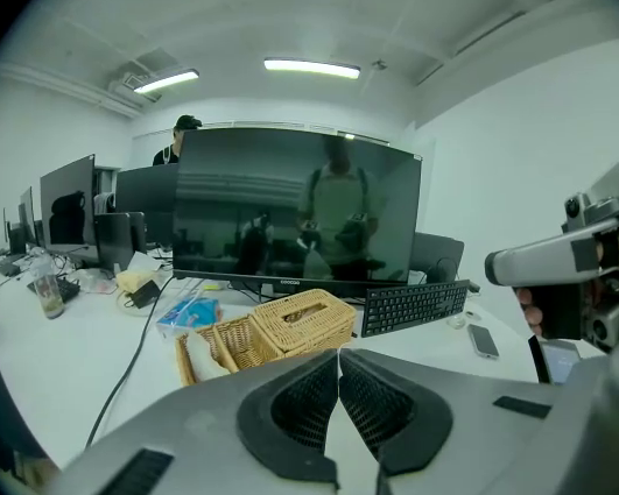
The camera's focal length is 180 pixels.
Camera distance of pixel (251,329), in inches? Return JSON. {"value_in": 12.1}
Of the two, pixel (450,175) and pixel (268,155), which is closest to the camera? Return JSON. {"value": "pixel (268,155)"}
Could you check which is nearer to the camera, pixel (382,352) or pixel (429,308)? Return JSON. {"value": "pixel (382,352)"}
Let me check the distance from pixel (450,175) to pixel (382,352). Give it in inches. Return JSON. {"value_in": 81.0}
